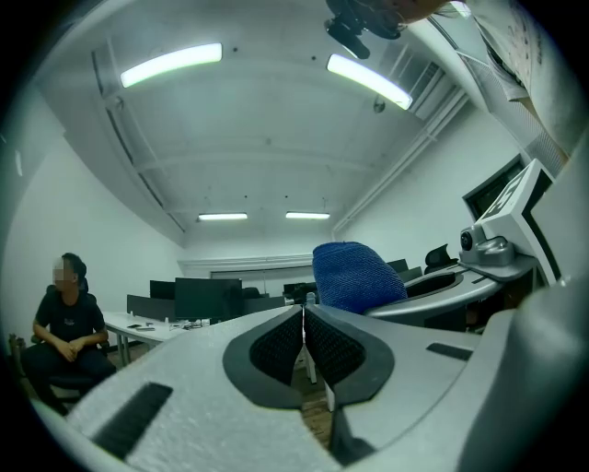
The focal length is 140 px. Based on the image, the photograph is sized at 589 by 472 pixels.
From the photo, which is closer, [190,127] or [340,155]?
[190,127]

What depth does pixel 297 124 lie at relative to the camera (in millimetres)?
1942

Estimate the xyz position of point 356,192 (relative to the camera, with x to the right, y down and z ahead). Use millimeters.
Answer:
(1614, -1230, 3635)

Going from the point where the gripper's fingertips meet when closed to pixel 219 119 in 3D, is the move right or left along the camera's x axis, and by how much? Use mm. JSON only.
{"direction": "left", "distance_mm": 1255}

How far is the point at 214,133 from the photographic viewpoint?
182.0 cm

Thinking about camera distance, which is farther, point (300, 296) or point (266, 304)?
point (300, 296)

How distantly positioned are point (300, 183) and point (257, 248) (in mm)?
2325

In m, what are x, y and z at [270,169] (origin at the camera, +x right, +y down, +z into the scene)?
(-0.600, -1.407, 2.726)

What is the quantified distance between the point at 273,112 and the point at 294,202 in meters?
2.311

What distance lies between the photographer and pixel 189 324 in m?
1.014

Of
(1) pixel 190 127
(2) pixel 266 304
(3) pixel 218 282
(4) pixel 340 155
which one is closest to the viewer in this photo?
(3) pixel 218 282

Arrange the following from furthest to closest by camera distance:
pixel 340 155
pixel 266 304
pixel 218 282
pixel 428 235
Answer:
1. pixel 340 155
2. pixel 428 235
3. pixel 266 304
4. pixel 218 282

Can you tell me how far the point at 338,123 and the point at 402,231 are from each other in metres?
2.415

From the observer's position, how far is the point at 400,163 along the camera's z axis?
2.061 m

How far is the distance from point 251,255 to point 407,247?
4.018 m

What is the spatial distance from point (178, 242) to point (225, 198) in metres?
2.194

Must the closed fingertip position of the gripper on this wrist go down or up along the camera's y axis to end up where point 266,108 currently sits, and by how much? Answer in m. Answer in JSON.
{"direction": "up", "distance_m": 1.985}

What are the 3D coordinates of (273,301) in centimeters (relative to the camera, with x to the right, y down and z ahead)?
(-25.3, 66.7, 132.6)

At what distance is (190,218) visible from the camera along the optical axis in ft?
12.137

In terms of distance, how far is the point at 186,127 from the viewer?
1573mm

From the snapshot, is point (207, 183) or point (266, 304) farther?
point (207, 183)

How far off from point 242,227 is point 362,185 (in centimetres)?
377.9

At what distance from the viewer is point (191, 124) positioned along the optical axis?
1570mm

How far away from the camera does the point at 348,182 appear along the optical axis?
3.284 m

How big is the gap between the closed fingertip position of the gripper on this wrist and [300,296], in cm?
334.1

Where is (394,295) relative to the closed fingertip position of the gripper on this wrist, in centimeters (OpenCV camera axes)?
(8.0, 0.1, -0.2)

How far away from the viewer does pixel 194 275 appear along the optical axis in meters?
3.636
